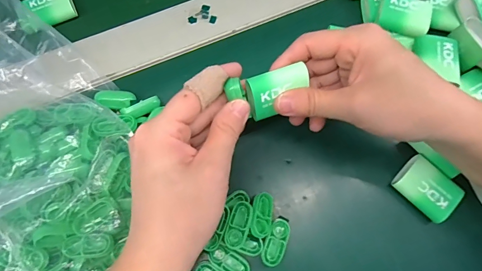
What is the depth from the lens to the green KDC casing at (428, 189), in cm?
26.5
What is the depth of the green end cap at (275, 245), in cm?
25.1
